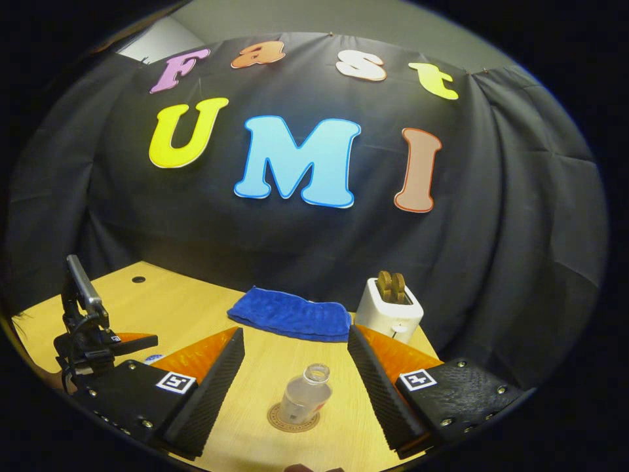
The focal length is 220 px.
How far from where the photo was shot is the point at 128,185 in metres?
0.55

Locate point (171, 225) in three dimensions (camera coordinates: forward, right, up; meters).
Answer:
(0.591, -0.481, 0.046)

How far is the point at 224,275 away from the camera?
2.017 feet

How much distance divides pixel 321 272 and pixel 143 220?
0.68m

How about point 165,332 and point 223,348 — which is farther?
point 165,332

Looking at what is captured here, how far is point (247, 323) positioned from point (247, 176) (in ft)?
1.47

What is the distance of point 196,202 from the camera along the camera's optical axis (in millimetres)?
569

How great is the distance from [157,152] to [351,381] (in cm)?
95.6

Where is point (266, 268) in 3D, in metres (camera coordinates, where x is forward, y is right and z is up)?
(0.595, -0.138, -0.108)

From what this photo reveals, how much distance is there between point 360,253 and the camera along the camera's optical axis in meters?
0.57

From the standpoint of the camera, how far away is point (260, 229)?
0.57m

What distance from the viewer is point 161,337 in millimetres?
332

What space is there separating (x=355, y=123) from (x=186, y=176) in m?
0.54

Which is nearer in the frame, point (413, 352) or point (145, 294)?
point (413, 352)

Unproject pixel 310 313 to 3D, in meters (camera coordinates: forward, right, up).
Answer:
(0.530, -0.008, -0.237)

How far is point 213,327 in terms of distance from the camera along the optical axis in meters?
0.43

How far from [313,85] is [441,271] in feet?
2.46

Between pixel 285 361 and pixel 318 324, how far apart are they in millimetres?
147

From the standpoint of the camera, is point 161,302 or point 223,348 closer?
point 223,348

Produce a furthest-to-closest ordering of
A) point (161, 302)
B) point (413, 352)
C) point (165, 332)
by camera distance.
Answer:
point (161, 302) > point (165, 332) > point (413, 352)

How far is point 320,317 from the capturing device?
0.52m

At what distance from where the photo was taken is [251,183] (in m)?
0.54

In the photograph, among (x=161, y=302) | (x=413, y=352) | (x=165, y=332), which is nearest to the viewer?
(x=413, y=352)
